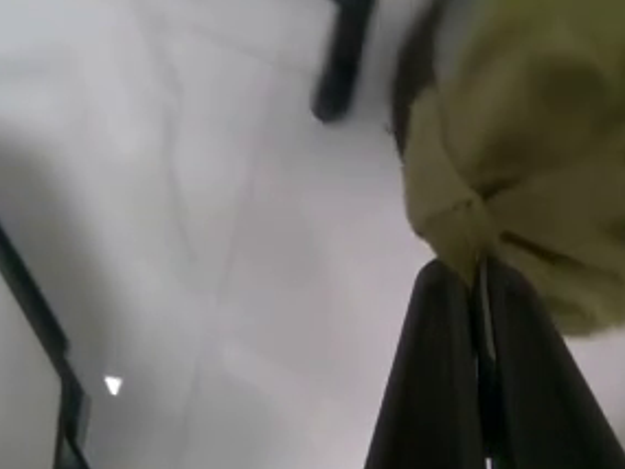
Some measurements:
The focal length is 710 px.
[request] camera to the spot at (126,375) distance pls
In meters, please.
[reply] 0.771 meters.
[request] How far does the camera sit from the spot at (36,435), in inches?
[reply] 20.0 inches.
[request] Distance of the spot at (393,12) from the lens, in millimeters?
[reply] 849 millimeters.
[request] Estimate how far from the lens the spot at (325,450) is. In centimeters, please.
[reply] 81.5 centimeters.
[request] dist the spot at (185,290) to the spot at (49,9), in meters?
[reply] 0.306 meters.
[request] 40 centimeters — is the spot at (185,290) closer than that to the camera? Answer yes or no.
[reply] No.
